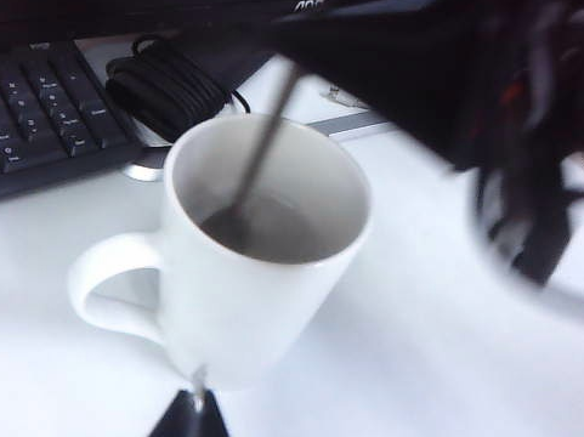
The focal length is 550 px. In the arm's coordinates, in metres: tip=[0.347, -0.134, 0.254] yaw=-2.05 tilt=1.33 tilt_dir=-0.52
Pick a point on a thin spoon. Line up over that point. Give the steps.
Thin spoon: pixel (256, 169)
Spot straight below the gripper: below the picture
Gap right in the picture ≈ 0.024 m
Gap up in the picture ≈ 0.148 m
Picture right, in the arm's axes = (cos(yaw), sin(yaw)) = (cos(-2.05), sin(-2.05)) = (-0.461, -0.887)
Picture up, in the arm's axes = (-sin(yaw), cos(yaw)) = (0.887, -0.461)
Move = gap right × picture right + gap up × picture up = 0.024 × (-0.461, -0.887) + 0.148 × (0.887, -0.461) = (0.120, -0.090) m
New position = tip + move = (0.347, -0.134) + (0.120, -0.090) = (0.467, -0.224) m
Length of the move = √(0.120² + (-0.090)²) = 0.150 m
Lined up already (within 0.02 m)? 0.150 ≥ 0.02, so no
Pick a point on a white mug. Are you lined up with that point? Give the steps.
White mug: pixel (254, 261)
Spot straight below the gripper: below the picture
Gap right in the picture ≈ 0.019 m
Gap up in the picture ≈ 0.075 m
Picture right, in the arm's axes = (cos(yaw), sin(yaw)) = (cos(-2.05), sin(-2.05)) = (-0.461, -0.887)
Picture up, in the arm's axes = (-sin(yaw), cos(yaw)) = (0.887, -0.461)
Move = gap right × picture right + gap up × picture up = 0.019 × (-0.461, -0.887) + 0.075 × (0.887, -0.461) = (0.058, -0.051) m
New position = tip + move = (0.347, -0.134) + (0.058, -0.051) = (0.405, -0.185) m
Length of the move = √(0.058² + (-0.051)²) = 0.077 m
Lined up (within 0.02 m)? 0.077 ≥ 0.02, so no
